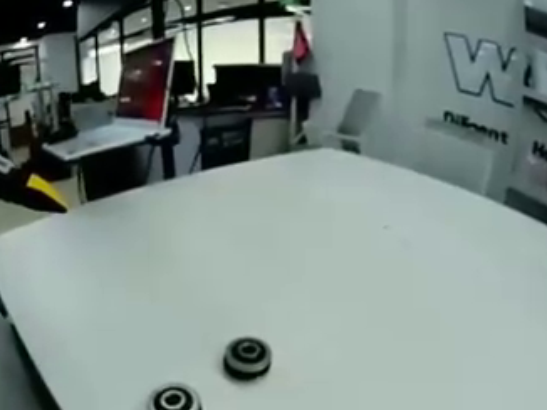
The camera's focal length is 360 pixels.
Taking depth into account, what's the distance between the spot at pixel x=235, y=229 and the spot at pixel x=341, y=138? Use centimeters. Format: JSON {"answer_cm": 202.0}
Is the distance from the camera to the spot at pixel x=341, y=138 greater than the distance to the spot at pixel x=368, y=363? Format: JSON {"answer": true}
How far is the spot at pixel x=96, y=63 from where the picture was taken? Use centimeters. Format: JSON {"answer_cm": 456.6}
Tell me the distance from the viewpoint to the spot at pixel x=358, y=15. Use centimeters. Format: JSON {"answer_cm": 226.7}
